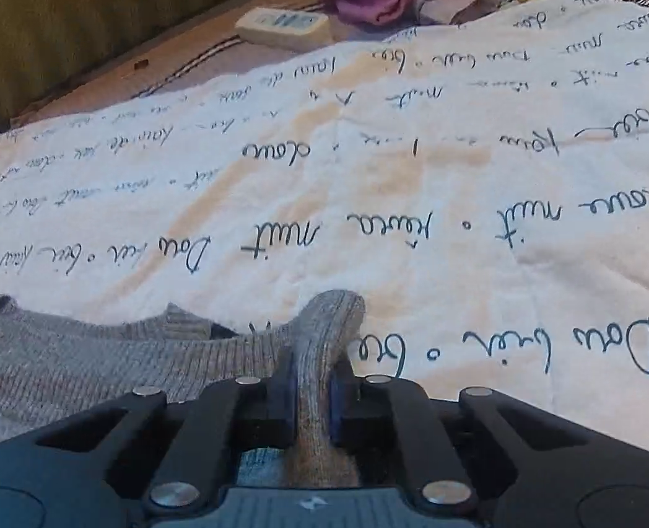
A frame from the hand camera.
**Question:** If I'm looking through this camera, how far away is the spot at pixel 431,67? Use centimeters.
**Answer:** 31.9

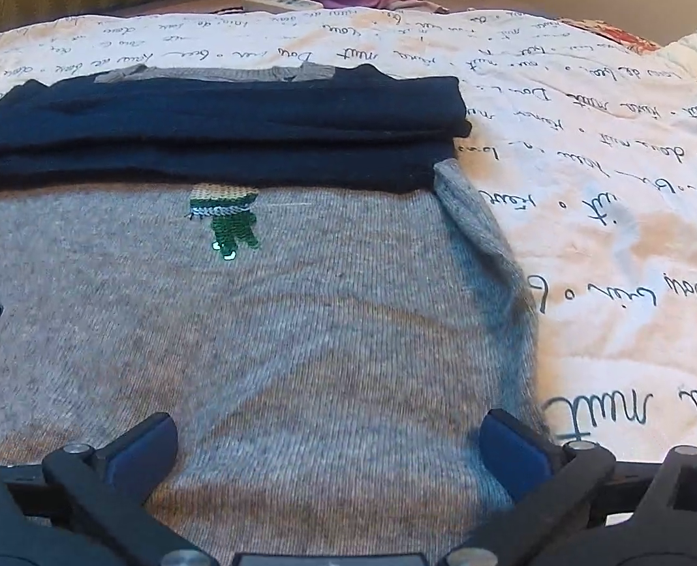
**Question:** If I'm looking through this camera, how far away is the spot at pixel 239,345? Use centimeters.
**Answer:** 16.2

